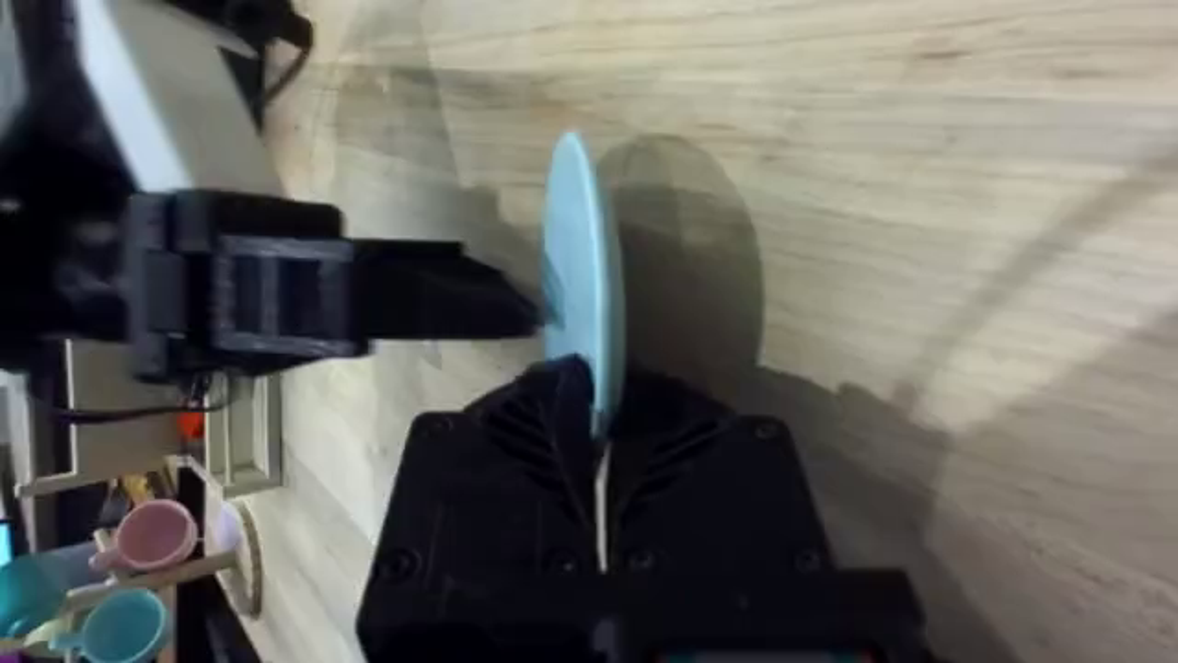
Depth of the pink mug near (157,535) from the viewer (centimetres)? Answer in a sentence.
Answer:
Its depth is about 57.6 centimeters.
